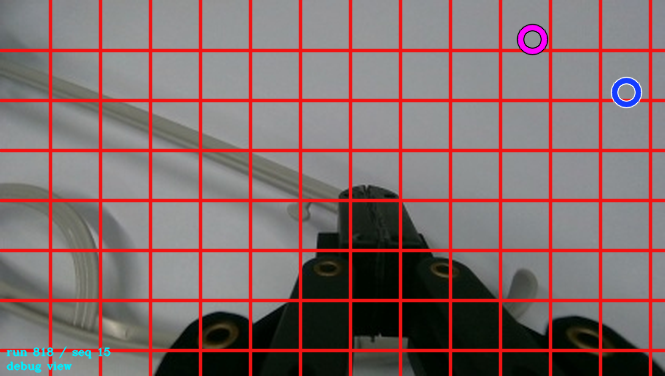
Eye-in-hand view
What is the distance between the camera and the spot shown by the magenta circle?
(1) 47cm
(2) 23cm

(2)

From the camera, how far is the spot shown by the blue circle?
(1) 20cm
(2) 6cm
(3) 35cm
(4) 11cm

(1)

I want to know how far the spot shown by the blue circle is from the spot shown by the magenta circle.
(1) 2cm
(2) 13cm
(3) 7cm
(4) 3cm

(3)

